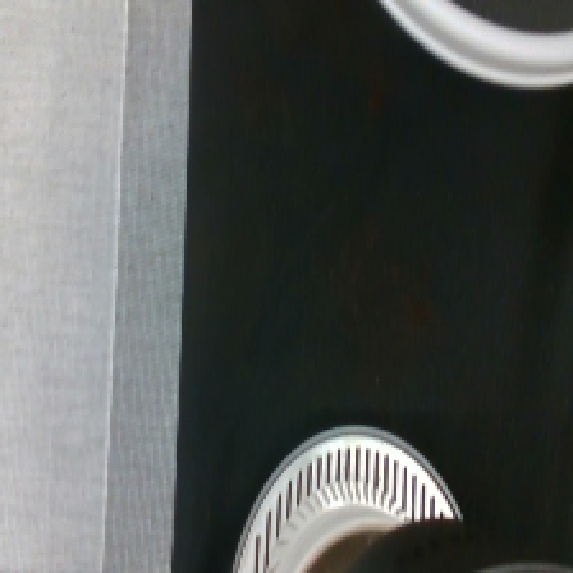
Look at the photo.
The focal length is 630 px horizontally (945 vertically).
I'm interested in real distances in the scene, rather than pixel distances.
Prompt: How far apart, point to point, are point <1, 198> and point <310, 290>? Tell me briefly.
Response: The distance from point <1, 198> to point <310, 290> is 20 centimeters.

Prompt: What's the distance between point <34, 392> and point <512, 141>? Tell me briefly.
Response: Point <34, 392> and point <512, 141> are 33 centimeters apart.

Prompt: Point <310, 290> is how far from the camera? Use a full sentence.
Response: The distance from the camera to point <310, 290> comes out to 41 centimeters.

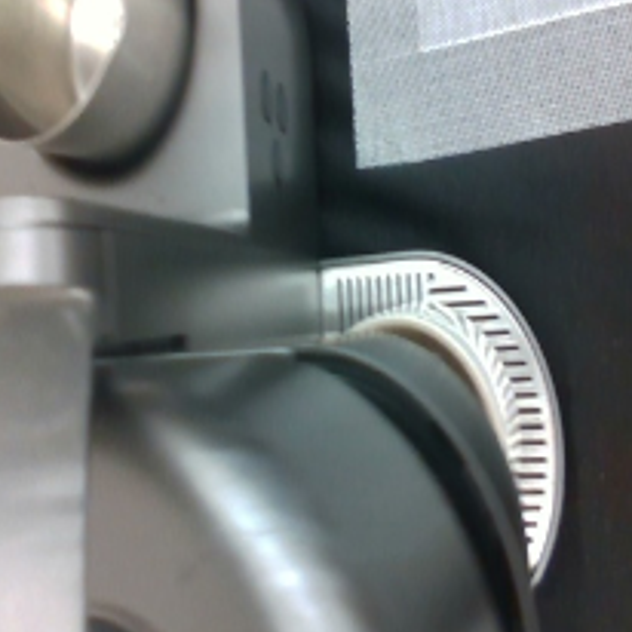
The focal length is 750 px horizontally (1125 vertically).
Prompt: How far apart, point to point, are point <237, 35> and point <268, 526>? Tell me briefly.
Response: The distance from point <237, 35> to point <268, 526> is 20 centimeters.

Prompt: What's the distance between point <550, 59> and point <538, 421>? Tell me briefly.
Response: Point <550, 59> and point <538, 421> are 13 centimeters apart.

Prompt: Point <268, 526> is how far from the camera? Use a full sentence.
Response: The distance from the camera to point <268, 526> comes out to 16 centimeters.

